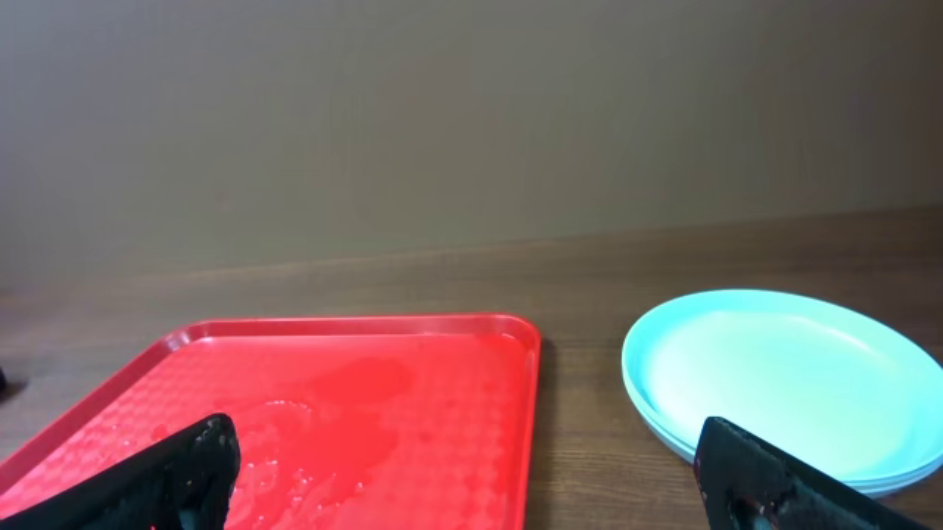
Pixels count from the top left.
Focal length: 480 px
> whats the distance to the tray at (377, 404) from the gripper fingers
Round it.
31 cm from the fingertips.
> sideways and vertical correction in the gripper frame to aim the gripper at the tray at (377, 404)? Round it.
Go 7 cm left and 19 cm down.
